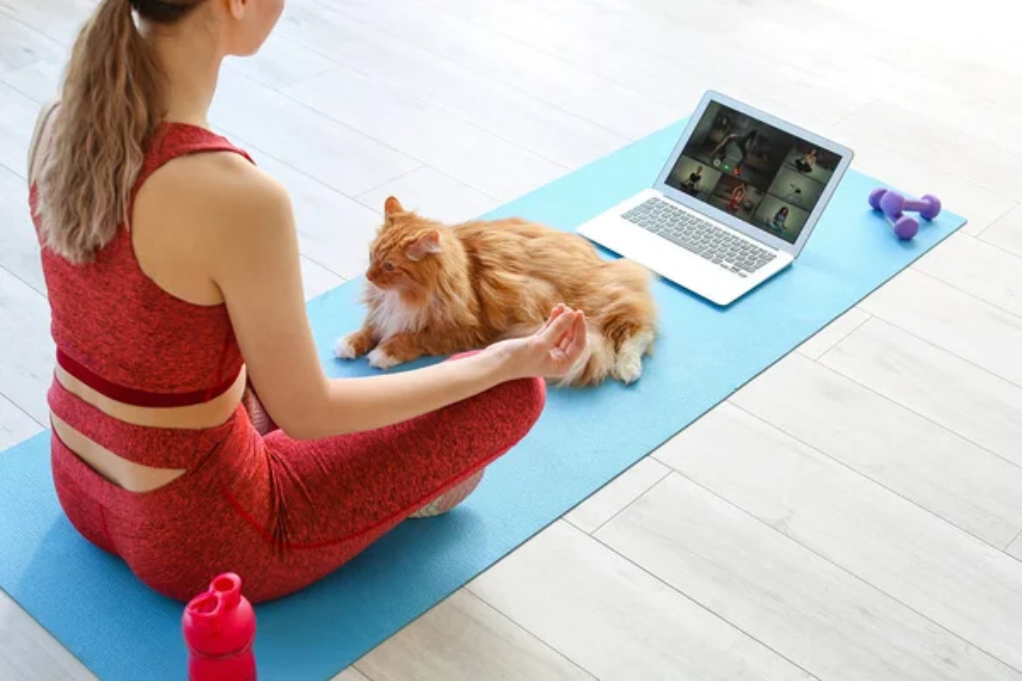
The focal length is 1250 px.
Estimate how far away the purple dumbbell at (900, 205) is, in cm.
272.7
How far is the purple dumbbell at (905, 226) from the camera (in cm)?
266.4
